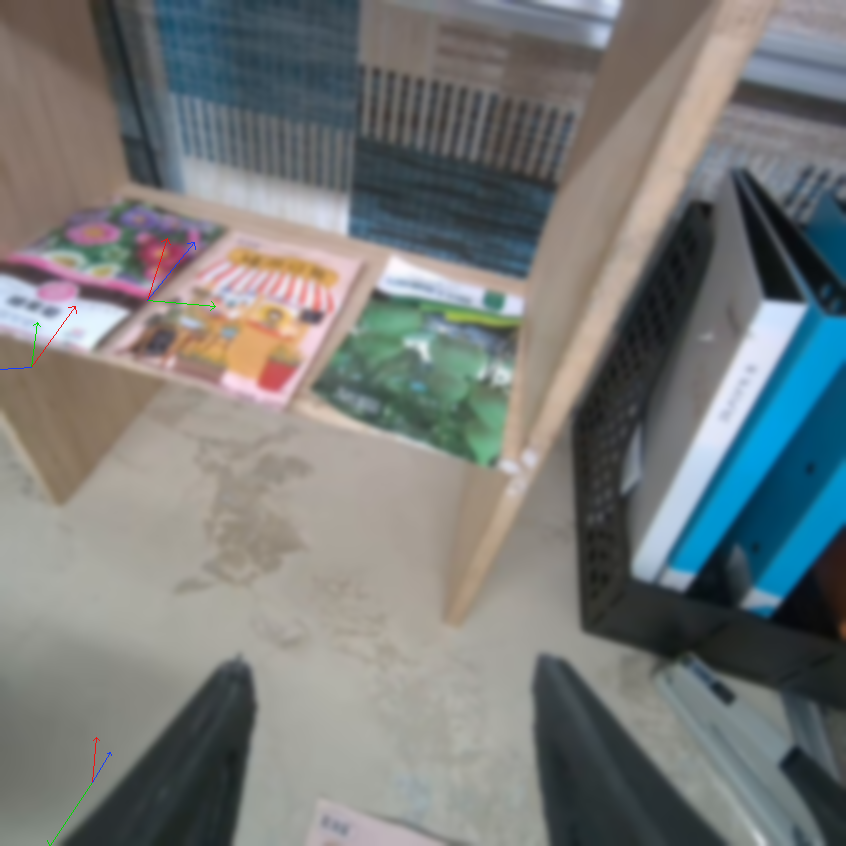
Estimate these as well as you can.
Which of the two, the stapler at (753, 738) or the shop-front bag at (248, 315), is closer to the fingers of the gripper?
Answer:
The shop-front bag.
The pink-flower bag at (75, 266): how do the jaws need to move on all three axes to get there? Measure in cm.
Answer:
Left 23.2 centimetres, up 2.7 centimetres, forward 28.7 centimetres.
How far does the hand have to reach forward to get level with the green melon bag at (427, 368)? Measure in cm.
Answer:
Approx. 23.4 centimetres.
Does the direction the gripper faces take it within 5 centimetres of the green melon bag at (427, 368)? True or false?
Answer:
True.
